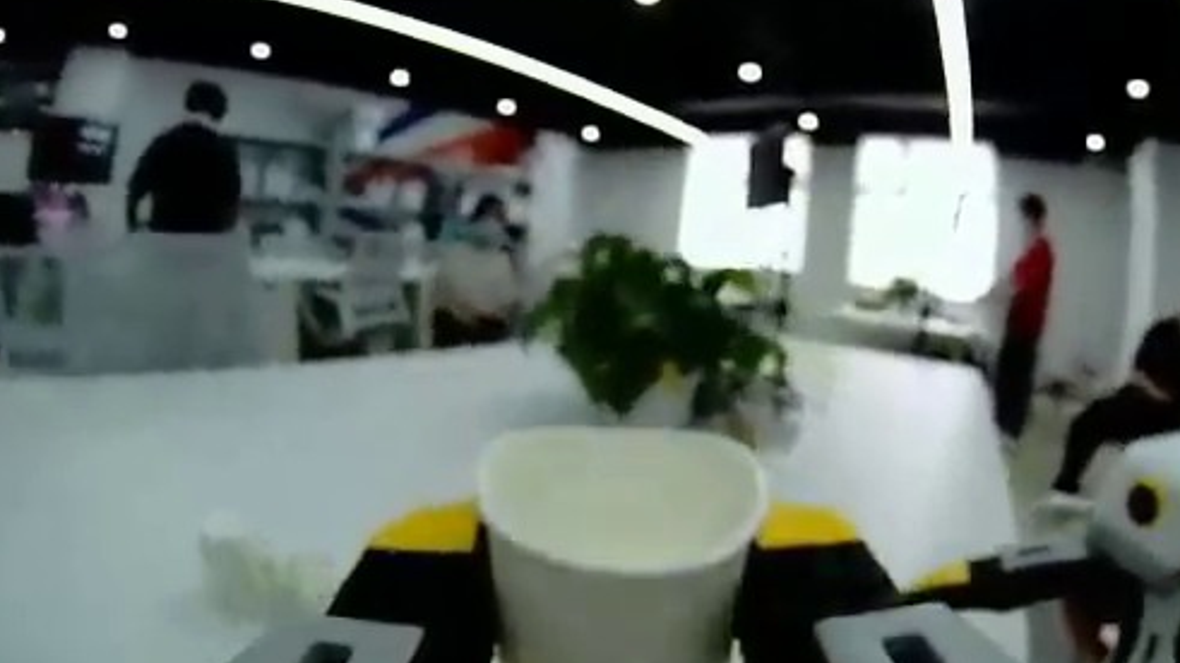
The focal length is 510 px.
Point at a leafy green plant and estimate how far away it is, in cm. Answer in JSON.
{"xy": [635, 320], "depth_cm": 65.7}
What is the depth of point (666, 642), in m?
0.076
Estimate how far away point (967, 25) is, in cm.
250.8
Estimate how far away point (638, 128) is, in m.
6.468
